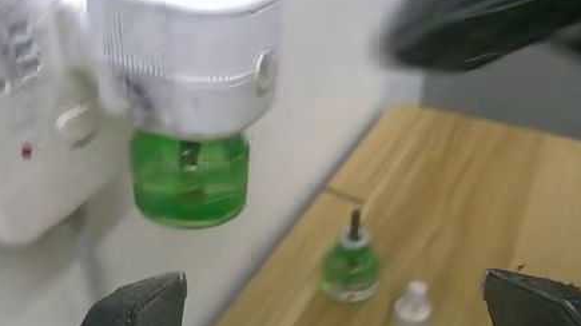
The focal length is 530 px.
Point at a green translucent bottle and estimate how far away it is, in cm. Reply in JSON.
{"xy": [191, 183], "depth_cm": 18.4}
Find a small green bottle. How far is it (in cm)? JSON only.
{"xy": [351, 263], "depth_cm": 40.1}
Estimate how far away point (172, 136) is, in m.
0.167
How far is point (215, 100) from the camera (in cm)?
16.0
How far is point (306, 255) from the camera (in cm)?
45.8
